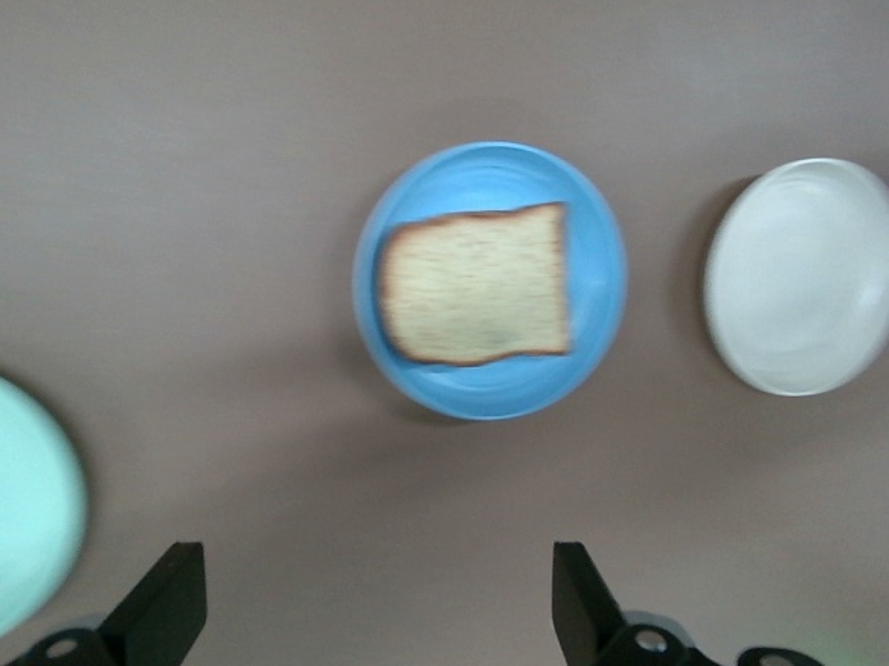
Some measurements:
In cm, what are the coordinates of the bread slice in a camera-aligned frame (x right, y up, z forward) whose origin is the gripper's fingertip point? 4.8, 9.6, 25.0
